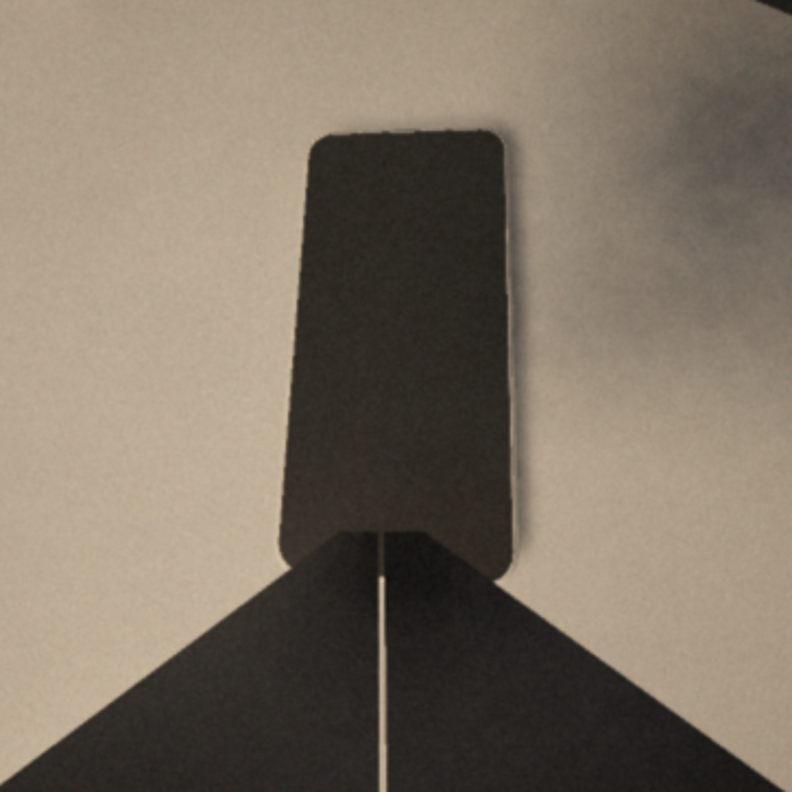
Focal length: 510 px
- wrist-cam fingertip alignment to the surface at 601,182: right 8 cm / up 5 cm
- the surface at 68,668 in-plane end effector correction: left 10 cm / down 10 cm
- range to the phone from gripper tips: 10 cm
